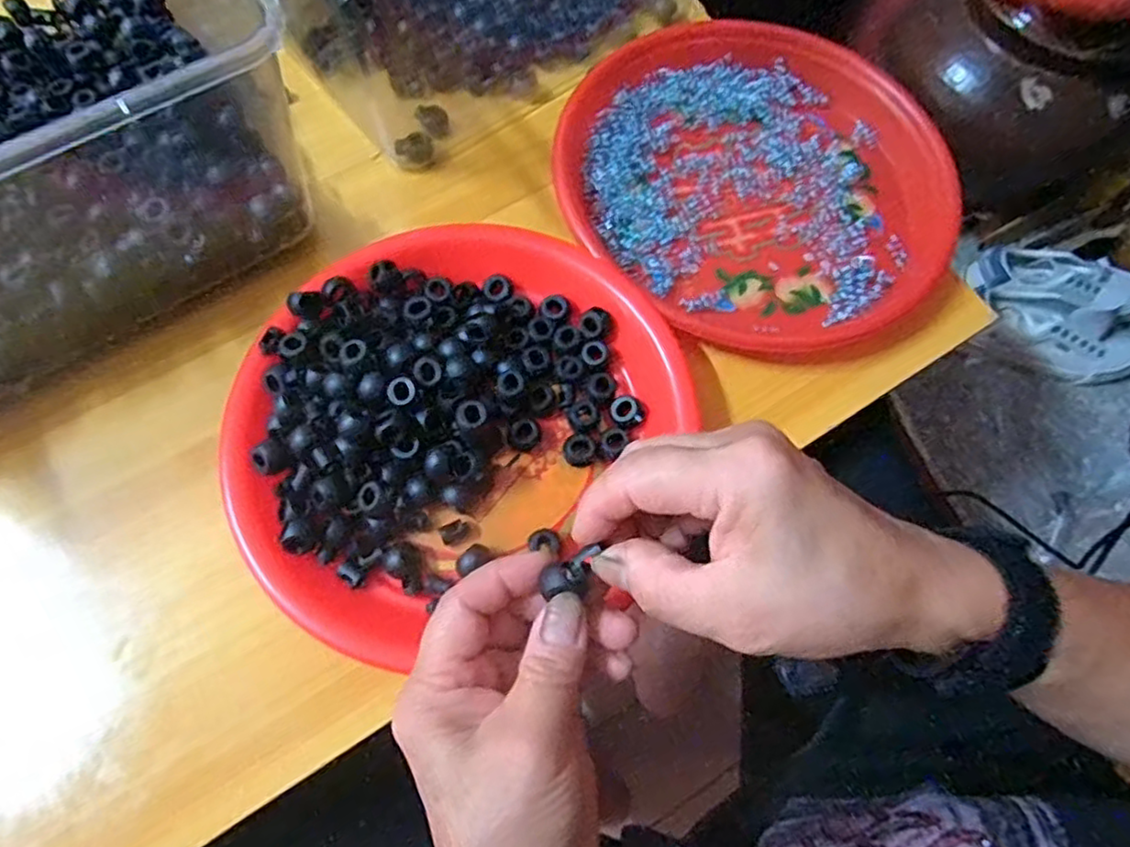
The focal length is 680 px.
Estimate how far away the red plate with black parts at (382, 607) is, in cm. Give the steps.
Edges: (247, 568), (610, 267)
Physical span ≈ 23.9 cm
Span in pixels = √((610 − 247)² + (568 − 267)²) = 472 px
Distance from the camera = focal length × physical span / span in pixels = 680 × 23.9 / 472 = 34.4 cm
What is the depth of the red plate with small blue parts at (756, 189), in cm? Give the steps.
Edges: (553, 186), (962, 186)
Physical span ≈ 25.5 cm
Span in pixels = 962 − 553 = 409 px
Distance from the camera = focal length × physical span / span in pixels = 680 × 25.5 / 409 = 42.4 cm
